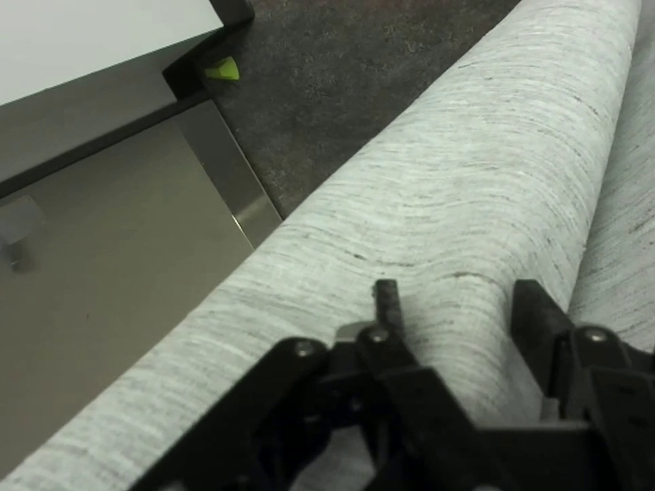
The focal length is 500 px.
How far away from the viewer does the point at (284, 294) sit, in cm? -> That's 17.7 cm.
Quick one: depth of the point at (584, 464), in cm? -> About 8.3 cm.
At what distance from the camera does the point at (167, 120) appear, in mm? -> 1916 mm from the camera.
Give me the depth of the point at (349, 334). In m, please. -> Approximately 0.135 m.
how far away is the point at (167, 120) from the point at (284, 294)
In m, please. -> Somewhere around 1.896 m.
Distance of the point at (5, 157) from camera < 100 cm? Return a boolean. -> false
